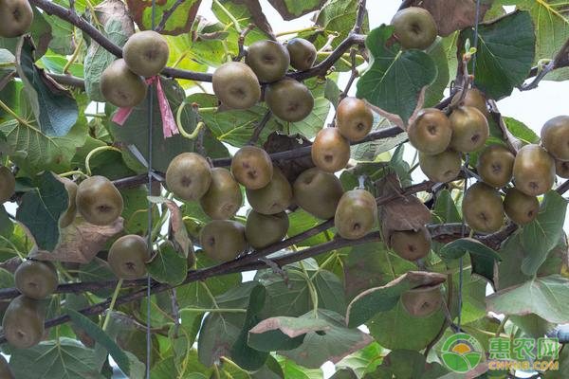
How far is the pink ribbon tied on branch at (163, 107) from me, looking through this camera in feet? Its depth is about 5.1 ft.
what is distance of the kiwifruit at (483, 208) to the camera
(in feet) The depth is 5.0 ft.
Give me the depth of the dried brown leaf at (81, 242). (in feet) Depth: 5.4 ft.
Do you think the kiwifruit cluster at (263, 200) or pixel (332, 279) is closer to the camera? It looks like the kiwifruit cluster at (263, 200) is nearer.
I'm checking: the green leaf at (159, 142) further than 2.3 ft from the camera? True or false? true
